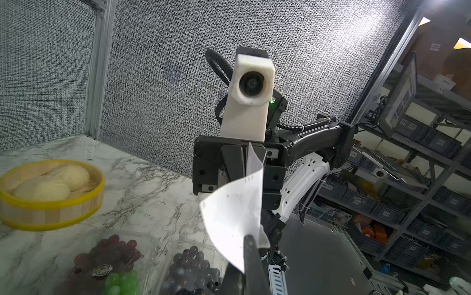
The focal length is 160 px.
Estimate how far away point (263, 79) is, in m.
0.141
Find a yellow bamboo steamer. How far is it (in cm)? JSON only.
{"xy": [46, 212], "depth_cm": 31.5}
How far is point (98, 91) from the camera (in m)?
0.639
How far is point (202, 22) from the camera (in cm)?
58.8
